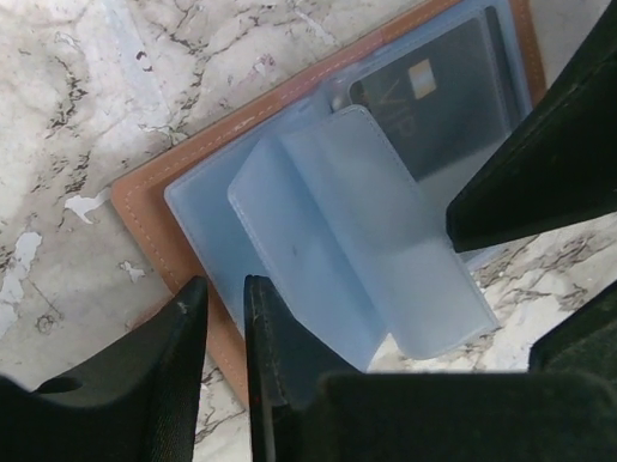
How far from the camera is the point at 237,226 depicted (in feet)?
0.527

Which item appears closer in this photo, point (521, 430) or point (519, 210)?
point (521, 430)

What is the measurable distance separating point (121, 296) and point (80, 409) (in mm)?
125

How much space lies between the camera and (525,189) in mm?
149

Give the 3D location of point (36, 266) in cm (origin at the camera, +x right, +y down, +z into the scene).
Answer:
(-7.9, 1.0, 14.3)

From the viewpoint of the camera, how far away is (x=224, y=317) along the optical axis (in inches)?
6.78

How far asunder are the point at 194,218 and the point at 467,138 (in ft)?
0.338

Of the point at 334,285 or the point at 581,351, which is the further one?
the point at 334,285

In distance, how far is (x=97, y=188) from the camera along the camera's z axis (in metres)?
0.145

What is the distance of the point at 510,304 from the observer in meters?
0.246

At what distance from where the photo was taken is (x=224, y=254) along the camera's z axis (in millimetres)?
161

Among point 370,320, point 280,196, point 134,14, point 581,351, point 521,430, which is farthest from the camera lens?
point 370,320

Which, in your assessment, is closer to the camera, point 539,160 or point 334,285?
point 539,160

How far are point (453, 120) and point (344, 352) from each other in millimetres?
90

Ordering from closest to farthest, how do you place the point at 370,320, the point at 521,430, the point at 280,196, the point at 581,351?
the point at 521,430
the point at 581,351
the point at 280,196
the point at 370,320

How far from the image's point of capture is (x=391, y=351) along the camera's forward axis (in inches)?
8.58

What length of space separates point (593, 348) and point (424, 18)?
119 millimetres

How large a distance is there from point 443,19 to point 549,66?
0.061 m

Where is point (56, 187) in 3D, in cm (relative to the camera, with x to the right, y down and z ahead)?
(-7.1, -1.2, 14.0)

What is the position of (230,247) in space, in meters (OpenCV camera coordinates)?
(-0.025, 0.005, 0.161)

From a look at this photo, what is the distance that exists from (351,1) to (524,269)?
0.145 metres

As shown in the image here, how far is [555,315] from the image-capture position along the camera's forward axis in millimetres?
264

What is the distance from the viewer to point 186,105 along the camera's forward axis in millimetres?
151
